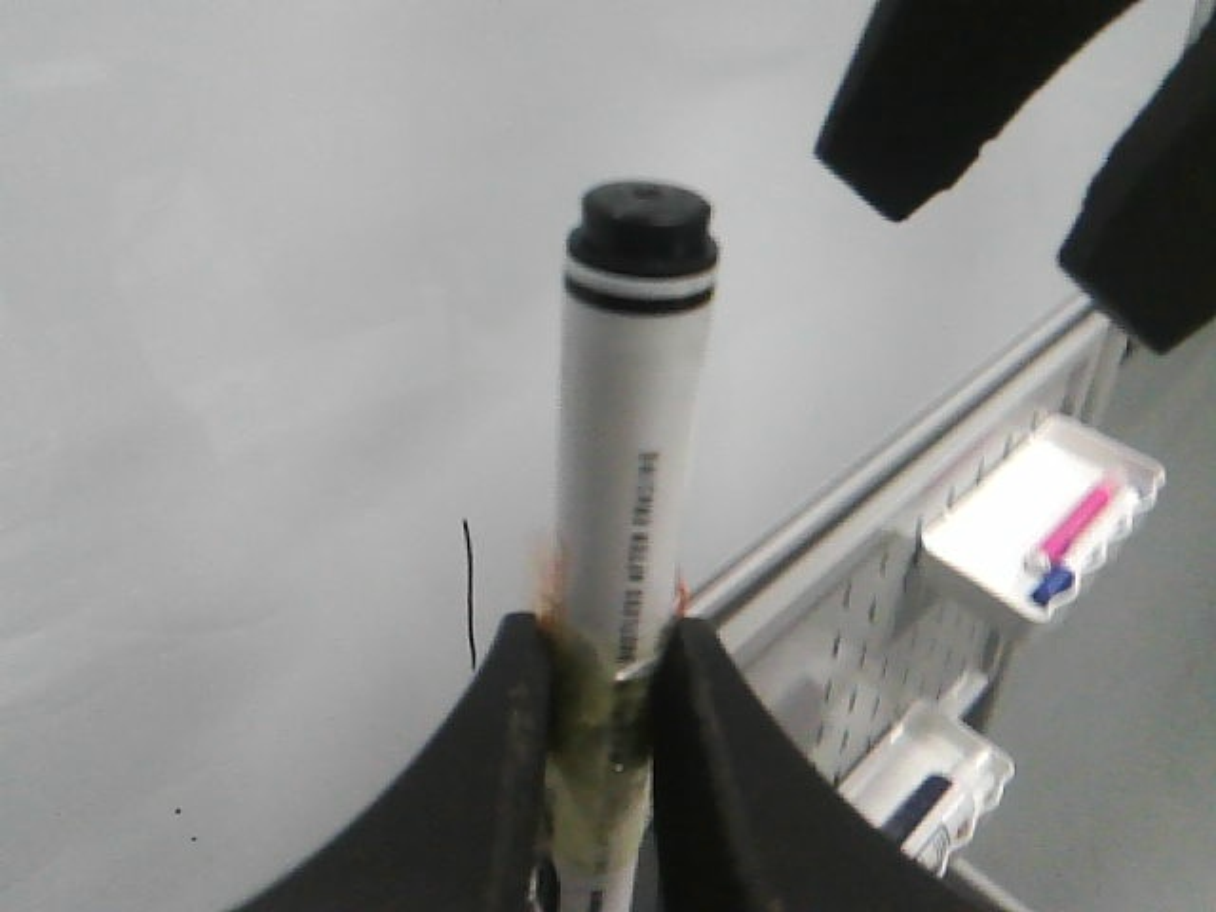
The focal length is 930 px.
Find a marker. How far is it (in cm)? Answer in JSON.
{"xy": [643, 251], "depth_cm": 7.9}
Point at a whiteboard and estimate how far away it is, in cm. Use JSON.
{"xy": [289, 217], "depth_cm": 19.5}
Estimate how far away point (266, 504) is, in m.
0.218
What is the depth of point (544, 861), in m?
0.120
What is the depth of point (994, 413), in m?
0.587
